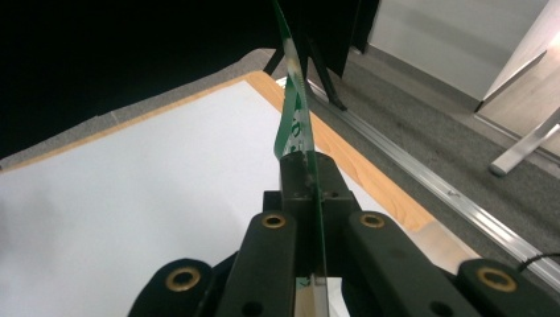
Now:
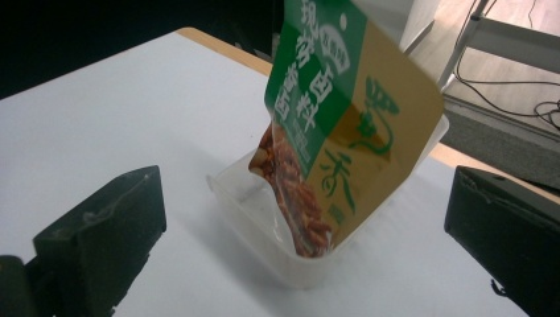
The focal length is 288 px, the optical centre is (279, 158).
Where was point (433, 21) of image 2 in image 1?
[545, 52]
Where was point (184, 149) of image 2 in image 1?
[227, 244]
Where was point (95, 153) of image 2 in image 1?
[145, 230]
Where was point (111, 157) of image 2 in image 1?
[158, 238]
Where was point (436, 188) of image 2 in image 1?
out of view
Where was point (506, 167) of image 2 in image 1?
out of view
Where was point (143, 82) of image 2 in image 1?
[203, 144]
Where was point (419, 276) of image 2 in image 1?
out of view
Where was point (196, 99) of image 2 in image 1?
[250, 177]
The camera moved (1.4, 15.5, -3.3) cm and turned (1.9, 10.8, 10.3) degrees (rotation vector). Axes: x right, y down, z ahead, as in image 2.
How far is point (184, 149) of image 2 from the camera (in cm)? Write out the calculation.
Match in image 1: (227, 244)
Lens distortion: small
Corrected for the turn = (227, 244) rotated by (-1.9, -10.8, -10.3) degrees = (186, 272)
Parallax in y = 272 - 149 = 123 px
Pixels from centre = 272 - 158 = 114 px
Depth = (focal length × move down - pixels from centre × move ahead) / parallax = (288 × 15.5 - 114 × (-3.3)) / 123 = (4464 - (-376.2)) / 123 = 4840.2 / 123 = 39.4 cm
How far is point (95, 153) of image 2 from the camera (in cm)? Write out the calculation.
Match in image 1: (145, 230)
Lens distortion: small
Corrected for the turn = (145, 230) rotated by (-1.9, -10.8, -10.3) degrees = (89, 280)
Parallax in y = 280 - 153 = 127 px
Pixels from centre = 280 - 158 = 122 px
Depth = (focal length × move down - pixels from centre × move ahead) / parallax = (288 × 15.5 - 122 × (-3.3)) / 127 = (4464 - (-402.6)) / 127 = 4866.6 / 127 = 38.3 cm
